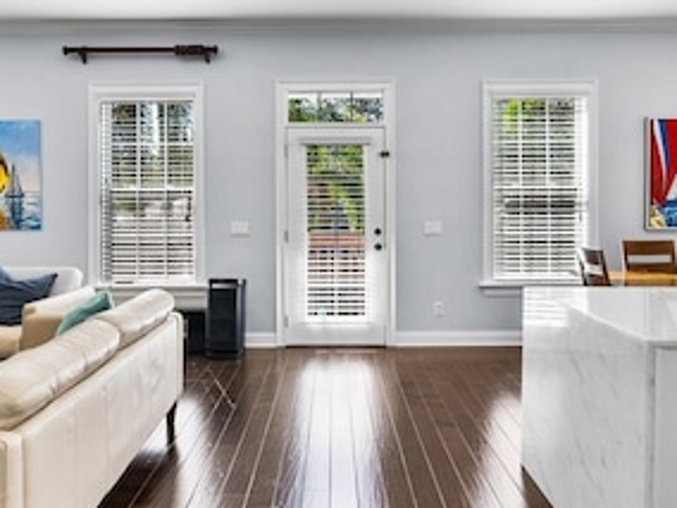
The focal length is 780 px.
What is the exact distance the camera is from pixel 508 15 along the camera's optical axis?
682cm

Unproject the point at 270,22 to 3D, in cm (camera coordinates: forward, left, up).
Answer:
(695, 61, 208)

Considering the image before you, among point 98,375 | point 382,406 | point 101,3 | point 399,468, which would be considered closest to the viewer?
point 98,375

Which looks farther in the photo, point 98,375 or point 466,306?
point 466,306

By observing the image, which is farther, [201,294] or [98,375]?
[201,294]

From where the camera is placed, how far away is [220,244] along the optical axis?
7.19m

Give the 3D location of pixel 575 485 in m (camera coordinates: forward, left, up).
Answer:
(3.05, -0.91, -0.88)

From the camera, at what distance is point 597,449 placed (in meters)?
2.78

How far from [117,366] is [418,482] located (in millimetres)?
1495

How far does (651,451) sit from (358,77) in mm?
5221

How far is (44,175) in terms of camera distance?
7151 millimetres

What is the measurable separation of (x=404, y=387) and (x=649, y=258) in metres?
2.77

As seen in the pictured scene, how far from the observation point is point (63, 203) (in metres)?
7.17

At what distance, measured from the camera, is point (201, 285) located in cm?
715

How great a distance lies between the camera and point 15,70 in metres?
7.06

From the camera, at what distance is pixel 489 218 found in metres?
7.18

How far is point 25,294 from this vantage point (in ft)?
18.3

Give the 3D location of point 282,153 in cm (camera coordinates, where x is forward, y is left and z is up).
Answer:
(709, 51, 92)

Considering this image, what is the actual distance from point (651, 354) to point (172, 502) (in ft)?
6.91

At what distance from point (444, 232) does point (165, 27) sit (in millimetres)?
3142

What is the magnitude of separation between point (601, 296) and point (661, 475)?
113cm

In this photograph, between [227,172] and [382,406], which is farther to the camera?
[227,172]

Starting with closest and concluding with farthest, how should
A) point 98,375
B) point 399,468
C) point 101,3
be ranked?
point 98,375 < point 399,468 < point 101,3
